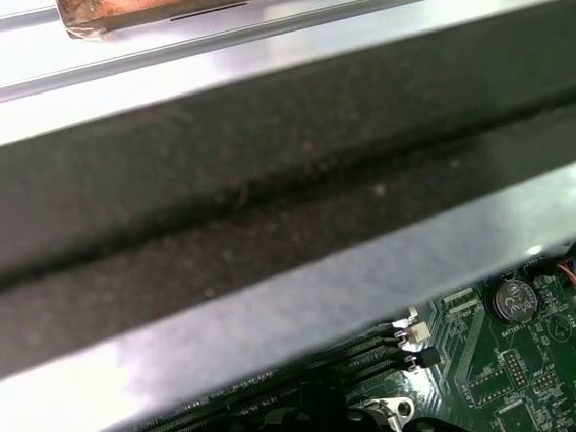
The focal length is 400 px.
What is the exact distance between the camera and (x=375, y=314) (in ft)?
0.087

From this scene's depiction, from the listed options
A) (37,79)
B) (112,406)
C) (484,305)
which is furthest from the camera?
(37,79)

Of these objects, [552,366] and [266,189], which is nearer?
[266,189]

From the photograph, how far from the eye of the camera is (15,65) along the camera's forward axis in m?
0.212

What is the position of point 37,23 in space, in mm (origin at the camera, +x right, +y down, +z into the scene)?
(-134, -103, 219)

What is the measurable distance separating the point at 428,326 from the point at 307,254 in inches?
6.63

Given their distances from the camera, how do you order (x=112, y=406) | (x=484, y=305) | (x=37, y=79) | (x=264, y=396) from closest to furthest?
(x=112, y=406)
(x=264, y=396)
(x=484, y=305)
(x=37, y=79)

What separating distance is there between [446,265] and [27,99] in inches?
9.45

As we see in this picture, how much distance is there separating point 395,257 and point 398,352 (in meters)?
0.156

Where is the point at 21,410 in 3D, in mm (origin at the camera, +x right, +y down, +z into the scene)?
(-15, 11, 23)

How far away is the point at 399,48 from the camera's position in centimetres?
2.9

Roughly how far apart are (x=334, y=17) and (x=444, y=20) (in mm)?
70

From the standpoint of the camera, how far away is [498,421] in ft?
0.552

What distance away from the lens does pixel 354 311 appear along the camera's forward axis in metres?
0.026

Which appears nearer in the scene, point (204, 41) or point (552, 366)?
point (552, 366)

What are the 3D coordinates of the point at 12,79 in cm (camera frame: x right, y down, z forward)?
(-14.2, -7.0, 21.0)

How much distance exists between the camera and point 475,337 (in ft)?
0.580

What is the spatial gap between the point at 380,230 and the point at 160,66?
223 millimetres

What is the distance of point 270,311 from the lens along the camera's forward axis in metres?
0.025

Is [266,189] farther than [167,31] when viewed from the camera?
No

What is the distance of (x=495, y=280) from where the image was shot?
0.182 m

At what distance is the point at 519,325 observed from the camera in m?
0.181

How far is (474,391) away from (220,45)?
21.7 centimetres
